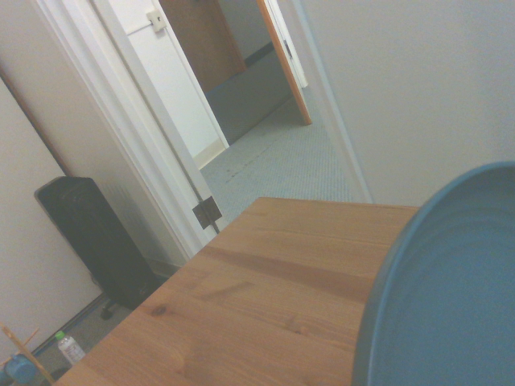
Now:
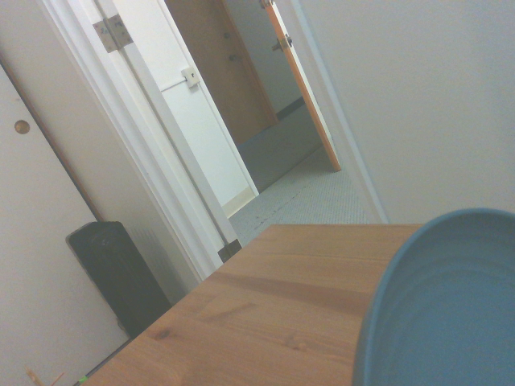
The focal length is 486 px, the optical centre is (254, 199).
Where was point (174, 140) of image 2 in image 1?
[146, 94]
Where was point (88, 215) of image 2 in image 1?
[56, 168]
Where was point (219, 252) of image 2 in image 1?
[194, 210]
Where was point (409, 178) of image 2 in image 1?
[390, 147]
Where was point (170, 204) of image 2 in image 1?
[144, 161]
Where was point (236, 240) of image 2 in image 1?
[211, 197]
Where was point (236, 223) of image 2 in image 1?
[207, 176]
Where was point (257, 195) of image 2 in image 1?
[228, 147]
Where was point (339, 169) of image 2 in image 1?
[309, 122]
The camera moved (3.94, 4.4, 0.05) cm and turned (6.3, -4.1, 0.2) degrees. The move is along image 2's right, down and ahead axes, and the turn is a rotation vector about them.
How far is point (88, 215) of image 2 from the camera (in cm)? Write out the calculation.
Same point in image 1: (56, 168)
Lens distortion: small
With the camera's turn undone = (56, 168) rotated by (-6.3, 4.1, -0.2) degrees = (96, 222)
Parallax in x = 96 - 88 = 8 px, too small to triangulate
Estimated depth ≈ 256.2 cm
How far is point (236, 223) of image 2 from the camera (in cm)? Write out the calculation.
Same point in image 1: (207, 176)
Lens distortion: small
With the camera's turn undone = (207, 176) rotated by (-6.3, 4.1, -0.2) degrees = (242, 230)
Parallax in y = 230 - 223 = 7 px, too small to triangulate
Estimated depth ≈ 379.4 cm
